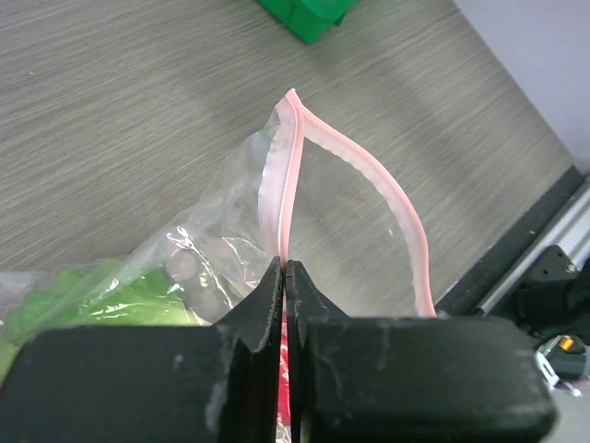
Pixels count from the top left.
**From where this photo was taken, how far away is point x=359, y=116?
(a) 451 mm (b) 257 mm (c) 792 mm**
(a) 451 mm

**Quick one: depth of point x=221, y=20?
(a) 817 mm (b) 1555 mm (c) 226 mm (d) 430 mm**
(d) 430 mm

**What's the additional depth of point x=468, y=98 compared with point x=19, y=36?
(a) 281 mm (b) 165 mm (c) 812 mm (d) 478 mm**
(b) 165 mm

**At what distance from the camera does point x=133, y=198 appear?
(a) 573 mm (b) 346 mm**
(b) 346 mm

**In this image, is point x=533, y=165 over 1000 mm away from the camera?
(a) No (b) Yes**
(a) No

